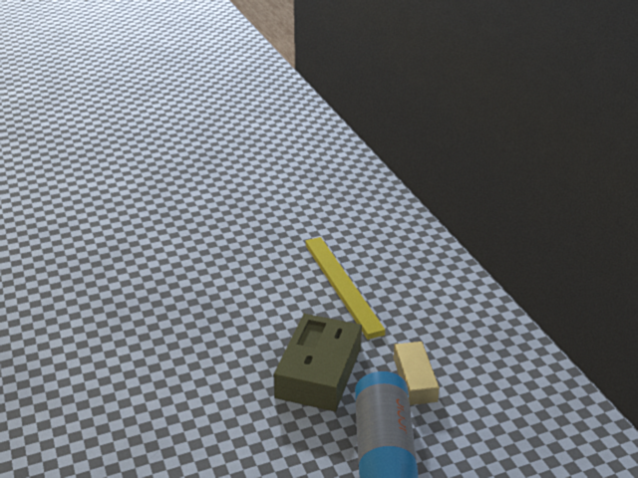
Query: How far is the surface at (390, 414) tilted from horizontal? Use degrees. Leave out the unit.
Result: 8
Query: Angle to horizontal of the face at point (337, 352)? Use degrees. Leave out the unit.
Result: 0
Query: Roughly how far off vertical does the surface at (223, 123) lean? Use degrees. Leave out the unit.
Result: 90
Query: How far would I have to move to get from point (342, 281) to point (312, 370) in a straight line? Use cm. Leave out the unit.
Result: 16.4
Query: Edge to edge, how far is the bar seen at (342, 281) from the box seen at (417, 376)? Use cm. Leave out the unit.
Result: 3.3
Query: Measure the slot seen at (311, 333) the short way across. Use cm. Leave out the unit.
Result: 1.8
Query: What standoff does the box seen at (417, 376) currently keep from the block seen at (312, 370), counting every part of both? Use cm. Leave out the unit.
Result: 3.3
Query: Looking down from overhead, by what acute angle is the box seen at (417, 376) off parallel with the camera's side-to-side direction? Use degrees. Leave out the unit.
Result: 82
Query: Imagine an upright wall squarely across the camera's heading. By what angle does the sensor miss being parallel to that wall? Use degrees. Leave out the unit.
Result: 35
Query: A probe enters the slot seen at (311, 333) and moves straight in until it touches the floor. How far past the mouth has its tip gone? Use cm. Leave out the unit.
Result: 0.6
